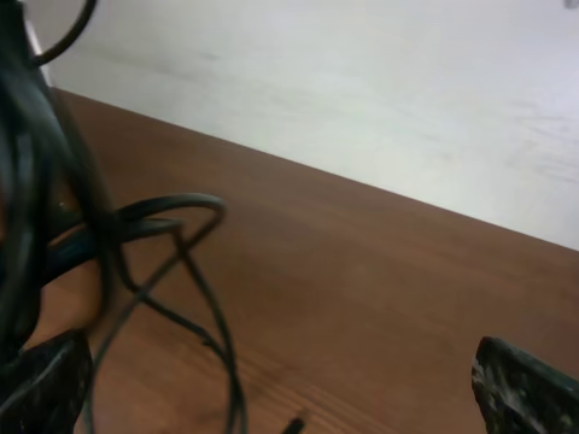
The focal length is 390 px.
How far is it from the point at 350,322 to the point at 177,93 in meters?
0.584

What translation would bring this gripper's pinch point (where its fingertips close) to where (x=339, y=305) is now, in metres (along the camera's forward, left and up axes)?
(0.429, -0.068, -0.084)

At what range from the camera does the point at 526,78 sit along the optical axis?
1.661 feet

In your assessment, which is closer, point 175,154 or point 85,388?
point 85,388

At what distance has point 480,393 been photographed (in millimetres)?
93

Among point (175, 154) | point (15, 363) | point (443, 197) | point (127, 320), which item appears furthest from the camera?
point (175, 154)

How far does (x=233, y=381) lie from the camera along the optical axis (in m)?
0.442

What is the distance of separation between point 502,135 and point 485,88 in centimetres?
7.5

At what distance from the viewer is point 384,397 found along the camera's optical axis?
0.434 metres

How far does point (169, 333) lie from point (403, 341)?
0.291 meters

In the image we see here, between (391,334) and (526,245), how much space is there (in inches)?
11.61

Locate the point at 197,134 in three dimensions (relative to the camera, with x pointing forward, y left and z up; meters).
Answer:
(0.844, 0.200, 0.179)

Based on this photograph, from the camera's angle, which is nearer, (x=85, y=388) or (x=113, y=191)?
(x=85, y=388)

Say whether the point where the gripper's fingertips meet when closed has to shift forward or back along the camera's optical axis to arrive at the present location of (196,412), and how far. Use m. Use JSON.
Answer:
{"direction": "forward", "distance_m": 0.320}

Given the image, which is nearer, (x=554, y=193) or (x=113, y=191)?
(x=554, y=193)

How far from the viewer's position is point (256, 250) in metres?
0.594

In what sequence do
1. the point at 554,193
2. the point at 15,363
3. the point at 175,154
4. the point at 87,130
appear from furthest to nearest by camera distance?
1. the point at 87,130
2. the point at 175,154
3. the point at 554,193
4. the point at 15,363

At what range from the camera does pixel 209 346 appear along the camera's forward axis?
1.550ft

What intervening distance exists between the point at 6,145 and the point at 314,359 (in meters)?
0.429

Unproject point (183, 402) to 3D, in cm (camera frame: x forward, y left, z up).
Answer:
(42.3, 11.5, -20.1)

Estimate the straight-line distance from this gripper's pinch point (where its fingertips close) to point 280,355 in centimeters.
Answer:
39.5

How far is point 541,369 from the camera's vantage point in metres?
0.075

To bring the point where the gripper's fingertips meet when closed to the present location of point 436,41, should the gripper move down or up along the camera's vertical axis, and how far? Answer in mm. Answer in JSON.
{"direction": "up", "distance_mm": 272}

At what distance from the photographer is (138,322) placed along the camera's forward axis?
49.3 centimetres

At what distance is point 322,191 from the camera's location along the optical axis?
0.706 m

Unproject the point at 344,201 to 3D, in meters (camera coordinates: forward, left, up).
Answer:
(0.687, -0.096, 0.026)

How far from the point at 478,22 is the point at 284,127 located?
1.163 feet
